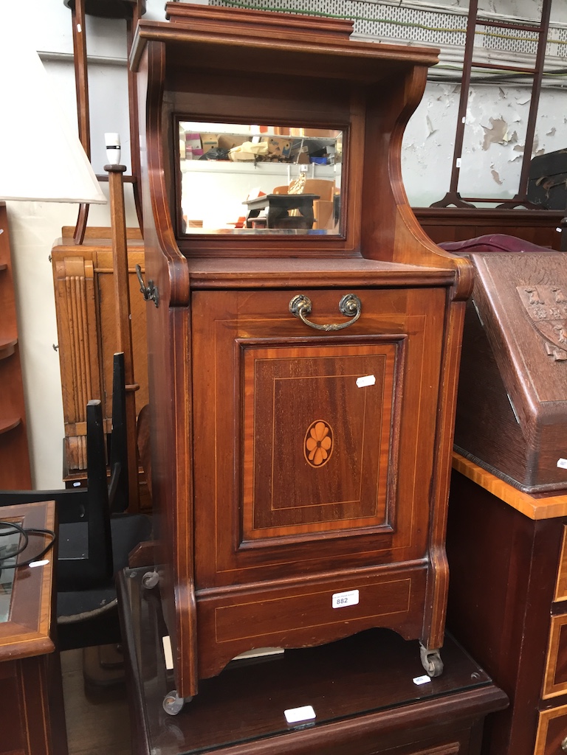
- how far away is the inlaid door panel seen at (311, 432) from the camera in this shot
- 4.3 feet, roughly.
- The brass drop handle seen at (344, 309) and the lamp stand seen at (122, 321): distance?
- Looks like 2.4 feet.
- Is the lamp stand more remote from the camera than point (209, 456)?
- yes
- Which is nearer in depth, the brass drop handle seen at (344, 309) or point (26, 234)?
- Pretty sure it's the brass drop handle seen at (344, 309).
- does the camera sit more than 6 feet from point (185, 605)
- no
